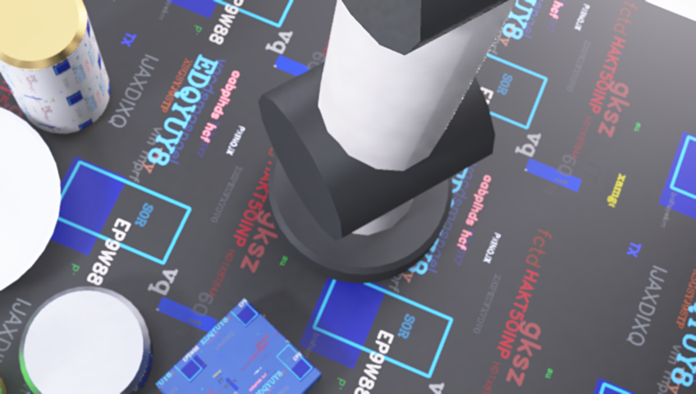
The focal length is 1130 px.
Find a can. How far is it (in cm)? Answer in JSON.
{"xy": [86, 345], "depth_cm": 74.2}
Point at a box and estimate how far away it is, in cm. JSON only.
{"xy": [242, 360], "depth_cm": 75.3}
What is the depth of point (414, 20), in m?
0.377
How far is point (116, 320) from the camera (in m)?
0.748
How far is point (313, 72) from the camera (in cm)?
66.6
